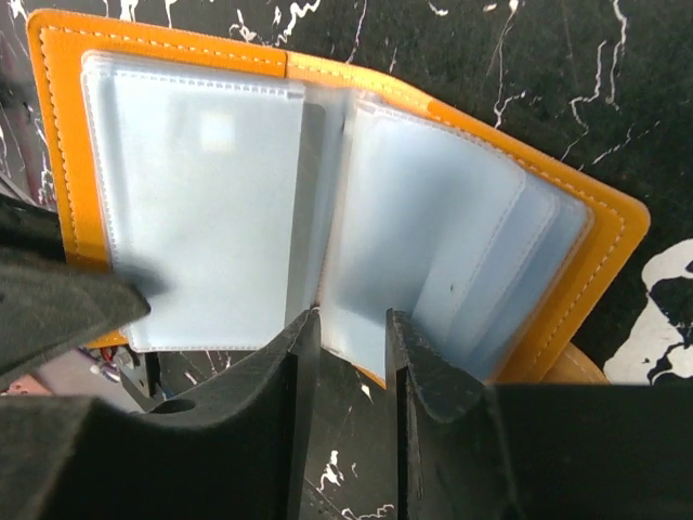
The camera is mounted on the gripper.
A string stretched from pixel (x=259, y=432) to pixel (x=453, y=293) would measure 0.064 m.
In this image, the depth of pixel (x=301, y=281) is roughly 0.155 m.
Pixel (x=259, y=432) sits 0.078 m from the camera.
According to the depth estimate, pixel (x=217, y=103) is 0.118 m from the camera.
